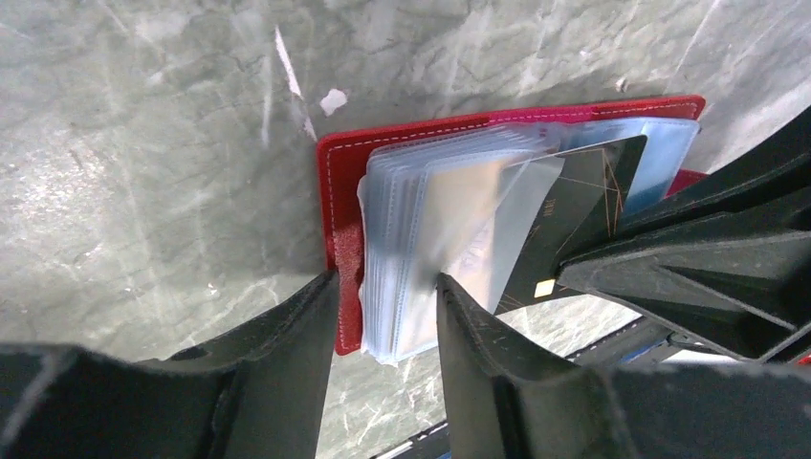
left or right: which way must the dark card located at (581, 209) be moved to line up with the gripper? left
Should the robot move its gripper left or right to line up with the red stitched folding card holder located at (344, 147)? left
